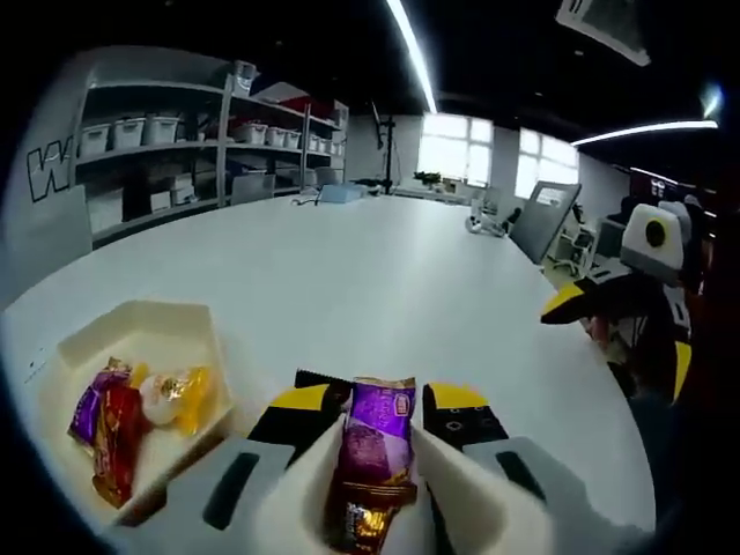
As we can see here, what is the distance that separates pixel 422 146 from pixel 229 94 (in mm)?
4427

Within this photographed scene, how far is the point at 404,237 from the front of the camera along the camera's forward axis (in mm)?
557

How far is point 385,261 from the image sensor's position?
0.40m

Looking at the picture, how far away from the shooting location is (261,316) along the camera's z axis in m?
0.23

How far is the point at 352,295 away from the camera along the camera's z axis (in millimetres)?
282

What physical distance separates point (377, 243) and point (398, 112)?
5.64 metres

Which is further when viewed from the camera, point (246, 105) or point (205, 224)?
point (246, 105)

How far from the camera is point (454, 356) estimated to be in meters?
0.19

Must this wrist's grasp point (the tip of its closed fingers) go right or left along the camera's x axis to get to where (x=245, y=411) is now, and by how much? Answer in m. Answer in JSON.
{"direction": "left", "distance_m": 0.081}

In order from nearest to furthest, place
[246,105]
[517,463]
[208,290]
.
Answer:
[517,463] < [208,290] < [246,105]

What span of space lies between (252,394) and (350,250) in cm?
33.4

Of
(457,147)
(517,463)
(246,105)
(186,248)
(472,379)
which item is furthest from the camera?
(457,147)

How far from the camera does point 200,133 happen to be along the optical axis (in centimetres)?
150.5

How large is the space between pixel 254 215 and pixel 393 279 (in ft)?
2.14

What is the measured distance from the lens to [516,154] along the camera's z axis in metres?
4.33

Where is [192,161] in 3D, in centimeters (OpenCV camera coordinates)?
(-195.0, -125.0, 183.7)

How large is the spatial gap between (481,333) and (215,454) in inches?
9.26

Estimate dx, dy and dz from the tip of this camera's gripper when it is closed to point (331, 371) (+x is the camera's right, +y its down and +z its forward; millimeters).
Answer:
(-30, 18, 46)

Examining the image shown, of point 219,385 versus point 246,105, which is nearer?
point 219,385

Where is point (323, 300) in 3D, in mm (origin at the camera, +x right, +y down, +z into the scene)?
(-58, 24, 268)

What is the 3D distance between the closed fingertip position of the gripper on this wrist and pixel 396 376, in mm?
53

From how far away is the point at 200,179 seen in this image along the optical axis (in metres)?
2.03

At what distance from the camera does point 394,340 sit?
0.21m

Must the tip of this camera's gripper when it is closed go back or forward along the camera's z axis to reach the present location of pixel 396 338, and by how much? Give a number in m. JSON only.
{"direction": "forward", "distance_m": 0.089}

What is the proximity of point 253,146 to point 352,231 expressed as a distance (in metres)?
2.25

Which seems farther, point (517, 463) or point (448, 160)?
point (448, 160)

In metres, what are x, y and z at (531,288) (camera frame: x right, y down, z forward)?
(0.253, 0.016, 0.341)
